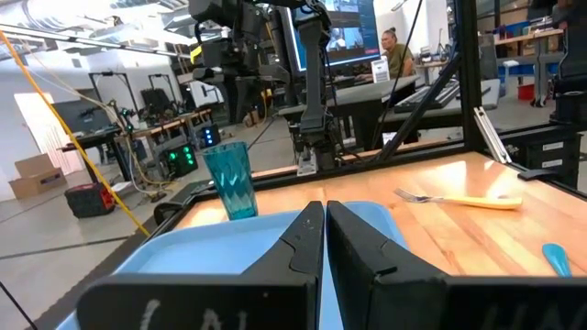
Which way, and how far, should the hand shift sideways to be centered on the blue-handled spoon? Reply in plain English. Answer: To be in line with the blue-handled spoon, the fingertips should slide 29.4 cm to the right.
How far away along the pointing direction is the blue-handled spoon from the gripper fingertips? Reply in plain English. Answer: The remaining forward travel before the fingers are even with the blue-handled spoon is 19.8 cm.
